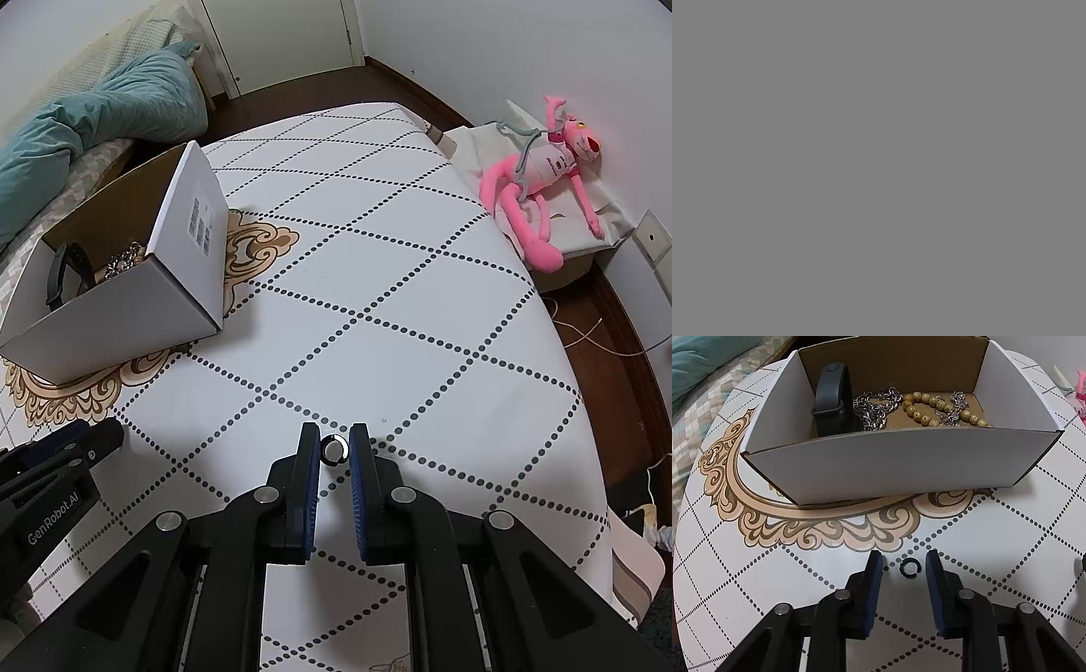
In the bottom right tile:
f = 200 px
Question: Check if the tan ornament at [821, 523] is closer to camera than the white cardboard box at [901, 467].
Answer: nope

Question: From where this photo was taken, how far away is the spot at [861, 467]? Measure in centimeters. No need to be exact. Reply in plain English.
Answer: Seen from the camera, the spot at [861, 467] lies at a depth of 11 cm.

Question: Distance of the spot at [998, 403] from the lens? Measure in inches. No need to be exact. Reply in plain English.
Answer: In this image, the depth of the spot at [998, 403] is roughly 5 in.

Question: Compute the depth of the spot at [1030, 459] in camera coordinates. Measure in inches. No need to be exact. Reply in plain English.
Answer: The distance from the camera to the spot at [1030, 459] is 4 in.

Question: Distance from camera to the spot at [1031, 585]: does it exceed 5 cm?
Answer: yep

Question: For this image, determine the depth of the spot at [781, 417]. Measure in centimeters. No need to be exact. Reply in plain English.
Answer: The spot at [781, 417] appears at a camera distance of 12 cm.

